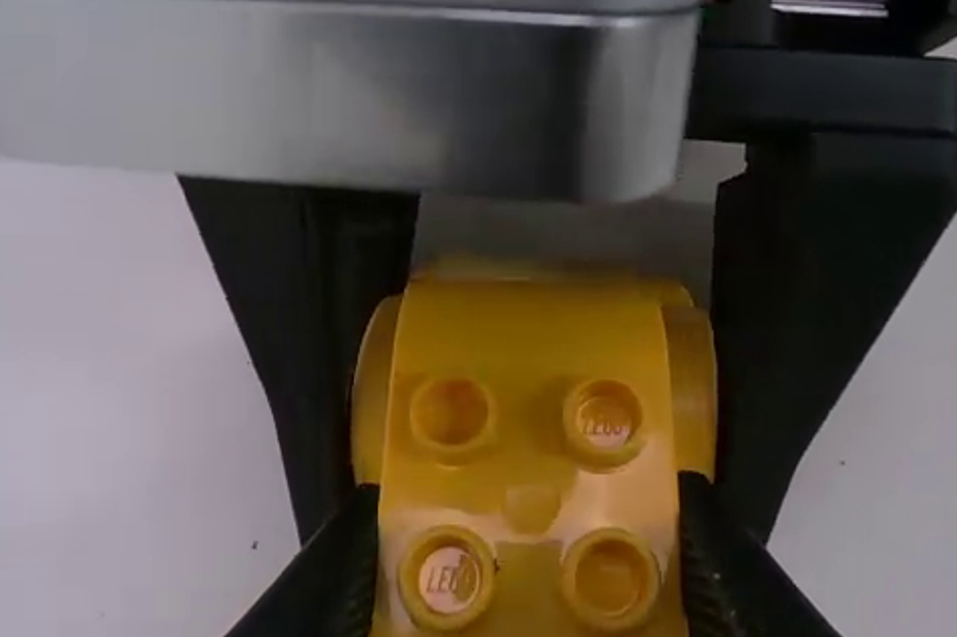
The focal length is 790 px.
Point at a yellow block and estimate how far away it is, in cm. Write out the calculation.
Pixel: (531, 412)
Edges: (383, 491), (674, 491)
Size in pixels = 674 − 383 = 291 px
Actual size ≈ 3.1 cm
Distance = focal length × actual size ÷ size in pixels = 790 × 3.1 ÷ 291 = 8.4 cm
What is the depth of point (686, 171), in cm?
17.2
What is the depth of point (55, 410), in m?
0.150
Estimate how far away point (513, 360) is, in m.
0.089
